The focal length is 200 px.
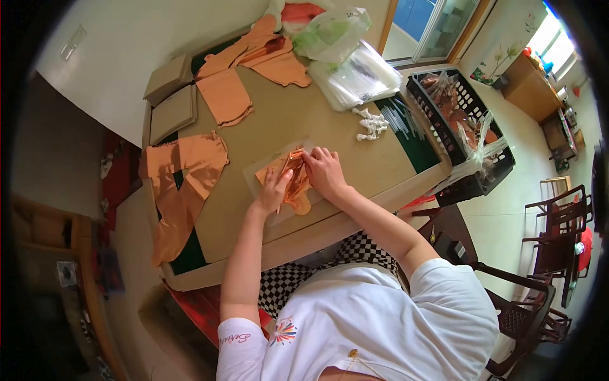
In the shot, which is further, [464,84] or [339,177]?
[464,84]

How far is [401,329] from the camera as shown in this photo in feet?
0.601

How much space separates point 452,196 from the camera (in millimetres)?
578

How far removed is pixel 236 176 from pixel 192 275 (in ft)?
0.970

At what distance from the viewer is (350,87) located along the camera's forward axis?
509 millimetres

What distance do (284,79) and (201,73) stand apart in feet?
1.163

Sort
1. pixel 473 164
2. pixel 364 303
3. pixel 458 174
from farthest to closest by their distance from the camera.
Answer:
1. pixel 458 174
2. pixel 473 164
3. pixel 364 303

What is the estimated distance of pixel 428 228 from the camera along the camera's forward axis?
2.450 feet

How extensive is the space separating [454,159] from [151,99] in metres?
1.136

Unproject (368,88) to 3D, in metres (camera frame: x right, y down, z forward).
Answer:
(0.173, -0.292, 0.498)

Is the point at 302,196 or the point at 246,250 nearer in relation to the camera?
the point at 246,250

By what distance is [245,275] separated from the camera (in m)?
0.329

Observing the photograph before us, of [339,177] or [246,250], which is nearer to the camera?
[246,250]

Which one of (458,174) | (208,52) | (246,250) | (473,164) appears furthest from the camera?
(208,52)

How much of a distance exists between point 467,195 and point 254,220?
2.057 feet

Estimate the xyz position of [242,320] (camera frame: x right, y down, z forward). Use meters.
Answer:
(-0.118, 0.231, 0.271)

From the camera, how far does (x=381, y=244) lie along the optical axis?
389 millimetres

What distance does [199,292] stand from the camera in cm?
53.2

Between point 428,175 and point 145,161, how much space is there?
90.6 centimetres

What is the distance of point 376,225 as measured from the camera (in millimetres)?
380

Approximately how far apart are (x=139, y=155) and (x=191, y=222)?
39.7 centimetres

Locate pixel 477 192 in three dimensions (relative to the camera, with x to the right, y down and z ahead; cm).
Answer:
(50.2, 1.0, 42.3)

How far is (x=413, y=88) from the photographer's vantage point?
525 millimetres
